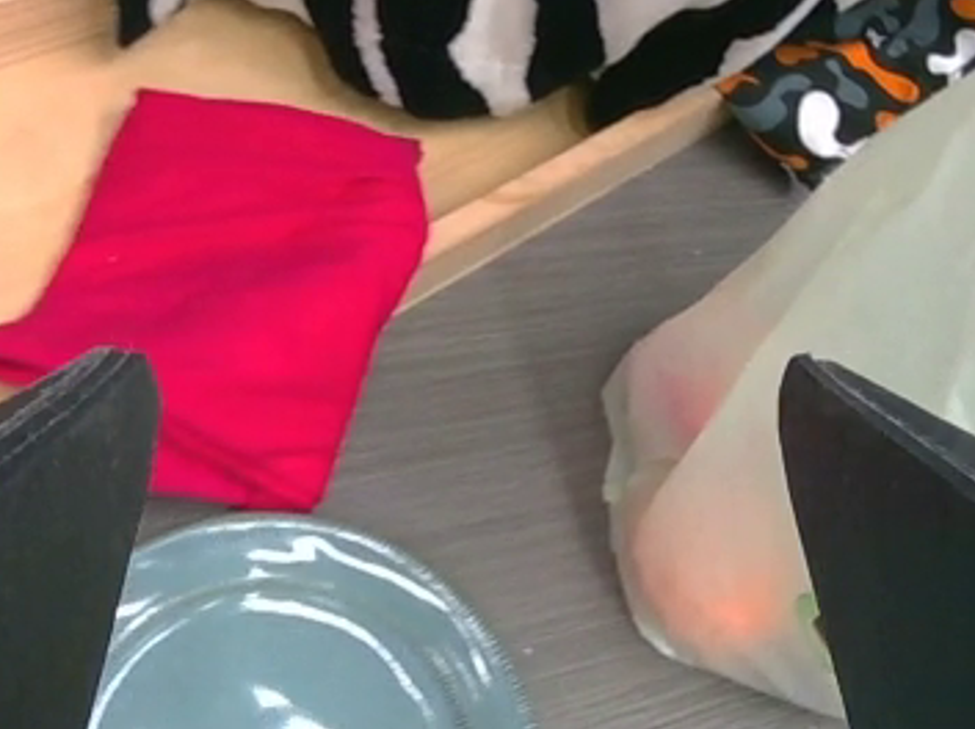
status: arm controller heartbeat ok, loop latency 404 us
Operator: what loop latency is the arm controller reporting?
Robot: The arm controller reports a loop latency of 404 us.
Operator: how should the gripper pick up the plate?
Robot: pinch the rim gently, keep it level
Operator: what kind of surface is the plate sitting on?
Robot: It's on a dark grey surface with a wood-grain look.
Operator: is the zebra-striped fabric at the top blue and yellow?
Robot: no, it's black and white
Operator: How far ahead along the tool axis is the point @ (x=711, y=581) from the TCP in centimetres?
Robot: 9.8 centimetres
Operator: Which direction, left or right, aligns the end effector with the point @ (x=711, y=581)?
Robot: right
